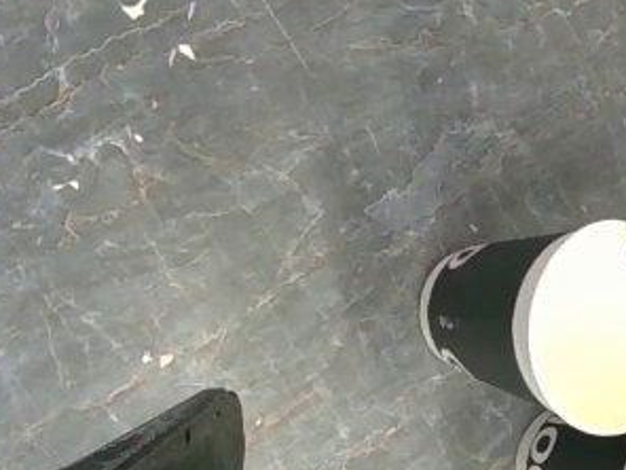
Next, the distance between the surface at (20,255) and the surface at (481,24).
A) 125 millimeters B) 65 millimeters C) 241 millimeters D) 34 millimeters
C) 241 millimeters
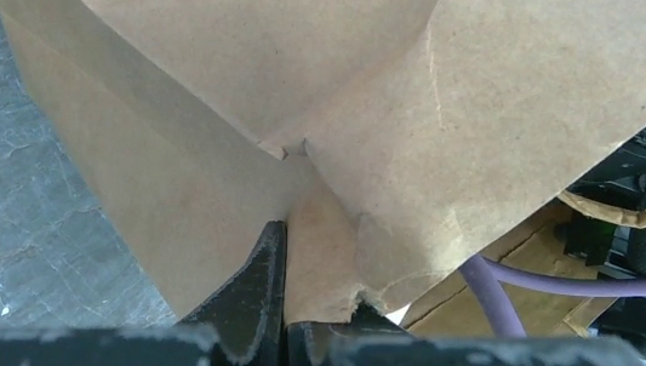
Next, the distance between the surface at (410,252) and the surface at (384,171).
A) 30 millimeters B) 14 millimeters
B) 14 millimeters
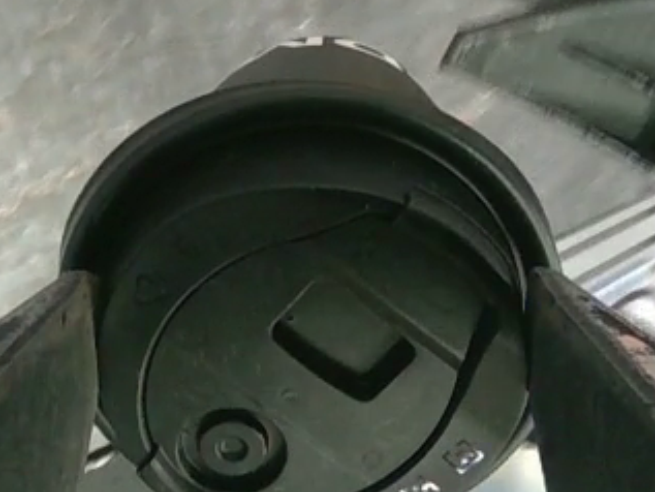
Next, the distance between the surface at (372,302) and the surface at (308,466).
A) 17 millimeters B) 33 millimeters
B) 33 millimeters
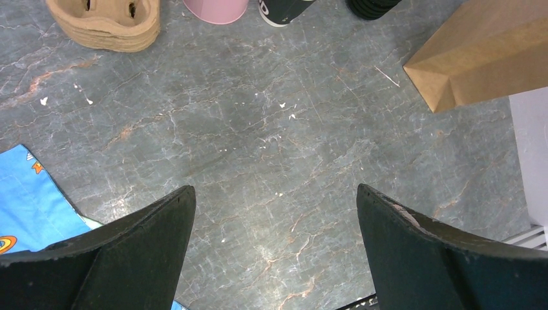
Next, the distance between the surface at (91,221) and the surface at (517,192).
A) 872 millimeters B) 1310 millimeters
A) 872 millimeters
